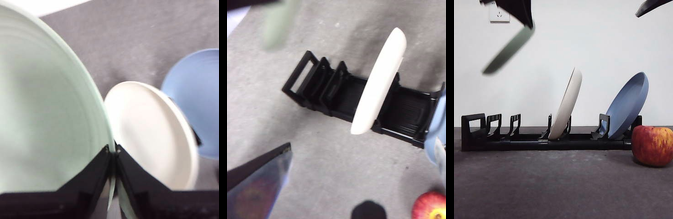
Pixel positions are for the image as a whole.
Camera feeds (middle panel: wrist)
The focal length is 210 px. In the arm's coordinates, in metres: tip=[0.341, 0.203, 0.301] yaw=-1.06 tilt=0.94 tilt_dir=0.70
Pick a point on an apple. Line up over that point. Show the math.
Apple: at (435, 206)
Where the gripper would land: (402, 202)
Error right in the picture ≈ 0.052 m
Error up in the picture ≈ -0.012 m
Picture right, in the arm's axes = (cos(yaw), sin(yaw)) = (cos(-1.06), sin(-1.06)) = (0.489, -0.872)
Picture up, in the arm's axes = (-sin(yaw), cos(yaw)) = (0.872, 0.489)
Move = error right × picture right + error up × picture up = 0.052 × (0.489, -0.872) + (-0.012) × (0.872, 0.489) = (0.015, -0.051) m
Target = tip + move = (0.341, 0.203) + (0.015, -0.051) = (0.356, 0.152) m
Distance to move = √(0.015² + (-0.051)²) = 0.053 m
Already lined up (within 0.02 m)? 0.053 ≥ 0.02, so no
